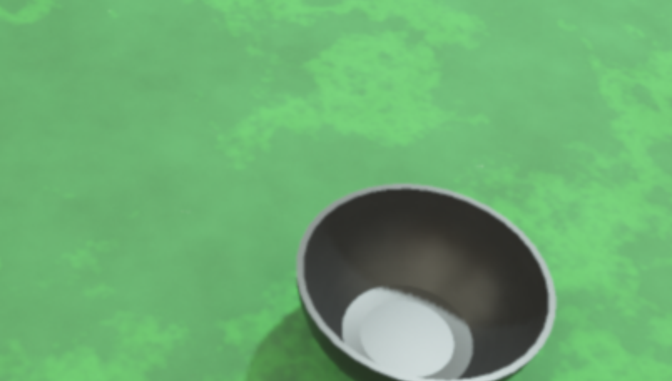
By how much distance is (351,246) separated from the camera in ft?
1.73

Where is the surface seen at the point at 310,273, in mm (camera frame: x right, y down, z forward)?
(-12, 39, 501)

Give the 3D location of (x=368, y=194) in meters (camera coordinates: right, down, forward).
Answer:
(0.016, 0.002, 0.520)

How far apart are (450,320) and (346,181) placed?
108mm

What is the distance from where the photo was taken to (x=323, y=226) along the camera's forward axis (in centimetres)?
50.7

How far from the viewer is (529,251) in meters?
0.51

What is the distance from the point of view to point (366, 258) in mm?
534

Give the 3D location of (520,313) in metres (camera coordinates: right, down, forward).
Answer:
(0.088, 0.059, 0.509)

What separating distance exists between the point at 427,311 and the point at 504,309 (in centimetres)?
3.9

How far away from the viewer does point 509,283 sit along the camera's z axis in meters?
0.52

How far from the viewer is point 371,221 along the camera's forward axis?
530 mm

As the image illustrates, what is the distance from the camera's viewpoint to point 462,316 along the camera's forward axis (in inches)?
20.89

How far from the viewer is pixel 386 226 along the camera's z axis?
53.5cm

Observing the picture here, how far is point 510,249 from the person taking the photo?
520mm
